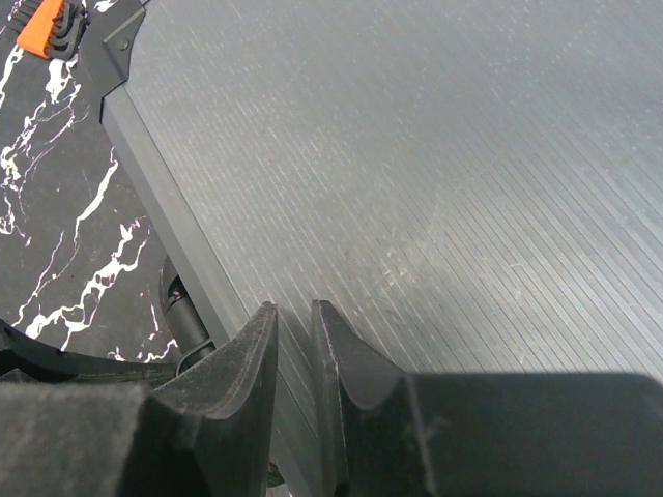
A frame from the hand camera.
How far do you reckon the point at (290, 200) is from the point at (294, 406), in m? Roughly is fine. -> Around 0.07 metres
Find the distance between the point at (55, 93) and the camera. (Unit: m) Roughly is fine. -> Around 0.33 metres
Which of the point at (560, 255) and the point at (276, 51) is at the front, depth-wise? -> The point at (560, 255)
Measure the straight-line distance from the point at (276, 51) to the point at (561, 223). (Unit: m) Roughly is fine. -> Around 0.12 metres
Any idea how far the point at (55, 93) is from the point at (593, 366), in m? Roughly is fine. -> Around 0.38 metres
Estimate depth: the point at (294, 406). (Unit: m) Roughly is fine. -> Around 0.15 metres
For this image, is the point at (593, 366) less than 0.06 metres away from the camera? Reply YES or NO. -> NO
